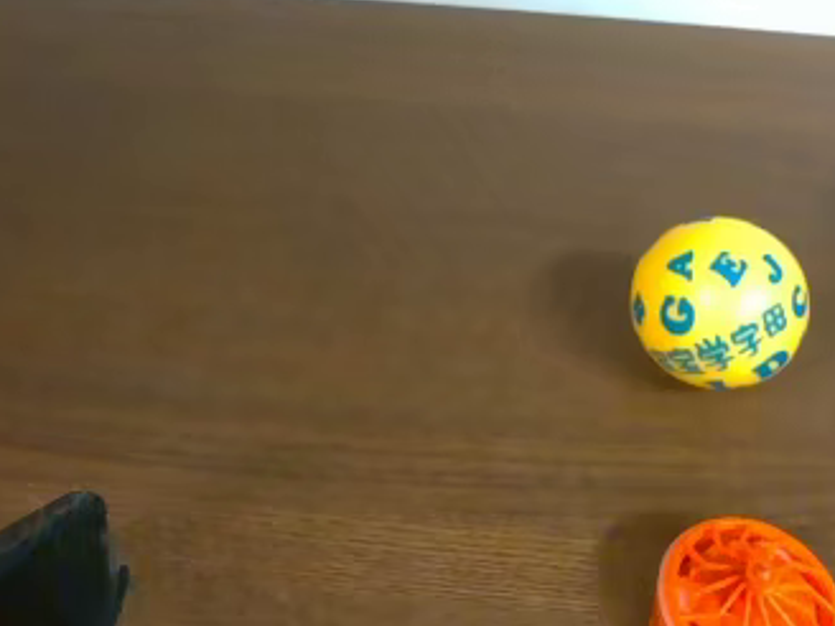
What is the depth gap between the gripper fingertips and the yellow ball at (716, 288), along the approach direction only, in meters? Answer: around 0.18 m
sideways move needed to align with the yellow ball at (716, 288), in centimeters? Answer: 7 cm to the right
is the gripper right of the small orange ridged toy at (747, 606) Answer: nope
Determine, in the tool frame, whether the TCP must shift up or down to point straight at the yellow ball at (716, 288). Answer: down
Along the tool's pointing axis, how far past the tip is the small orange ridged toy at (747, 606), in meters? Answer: around 0.09 m
